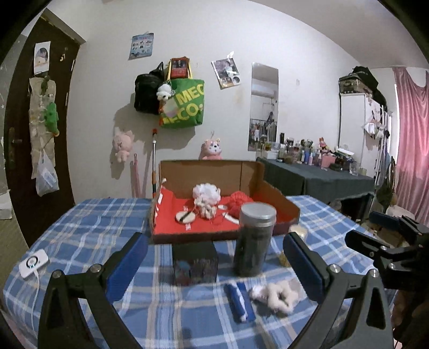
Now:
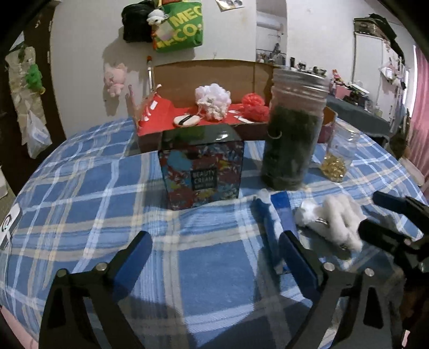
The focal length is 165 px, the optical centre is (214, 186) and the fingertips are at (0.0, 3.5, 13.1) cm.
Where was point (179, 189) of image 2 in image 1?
[182, 276]
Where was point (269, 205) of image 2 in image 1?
[235, 288]
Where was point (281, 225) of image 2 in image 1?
[243, 298]
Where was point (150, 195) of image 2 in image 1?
[162, 275]
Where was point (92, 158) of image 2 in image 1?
[114, 237]
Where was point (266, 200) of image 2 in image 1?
[234, 285]
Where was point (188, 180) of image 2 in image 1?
[187, 273]
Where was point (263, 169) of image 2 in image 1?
[233, 263]
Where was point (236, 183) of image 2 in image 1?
[215, 274]
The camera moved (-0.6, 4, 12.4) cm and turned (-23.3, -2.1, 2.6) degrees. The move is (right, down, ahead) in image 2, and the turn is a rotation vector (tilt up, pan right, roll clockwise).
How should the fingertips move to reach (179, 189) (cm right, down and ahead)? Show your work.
Same point in image 1: (182, 276)
Lens distortion: too large to triangulate
Depth ≈ 14.0 cm
Right of the camera = (x − centre x) × depth ÷ focal length = (179 − 214) × 14.0 ÷ 165 = -3.0 cm
Down from the camera = (y − centre y) × depth ÷ focal length = (189 − 186) × 14.0 ÷ 165 = 0.3 cm
From the fingertips = (right, down, depth) − fingertips = (-3.0, 0.3, 14.0) − (0.0, 3.5, 13.1) = (-3.0, -3.2, 0.9) cm
Is that point where the fingertips would close? no
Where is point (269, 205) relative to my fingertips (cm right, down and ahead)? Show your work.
Same point in image 1: (235, 288)
Lens distortion: too large to triangulate
Depth ≈ 14.0 cm
Right of the camera ≈ 4.8 cm
Down from the camera ≈ 1.7 cm
From the fingertips = (right, down, depth) − fingertips = (4.8, 1.7, 14.0) − (0.0, 3.5, 13.1) = (4.8, -1.8, 0.9) cm
Is that point where the fingertips would close? maybe
